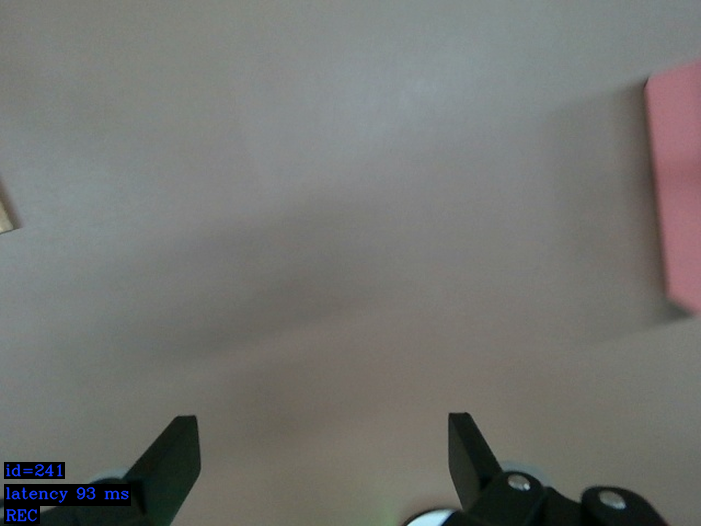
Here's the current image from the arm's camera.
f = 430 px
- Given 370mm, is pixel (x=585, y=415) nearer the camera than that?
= No
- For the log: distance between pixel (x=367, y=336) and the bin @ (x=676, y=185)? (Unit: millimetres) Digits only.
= 431
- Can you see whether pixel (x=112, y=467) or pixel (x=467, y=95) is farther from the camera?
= pixel (x=112, y=467)
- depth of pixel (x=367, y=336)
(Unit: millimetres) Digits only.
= 593
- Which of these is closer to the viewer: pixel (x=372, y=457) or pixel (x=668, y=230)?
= pixel (x=668, y=230)
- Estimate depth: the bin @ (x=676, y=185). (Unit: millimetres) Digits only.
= 513
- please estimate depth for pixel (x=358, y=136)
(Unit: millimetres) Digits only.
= 521
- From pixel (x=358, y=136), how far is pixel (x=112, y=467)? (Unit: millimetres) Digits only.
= 612
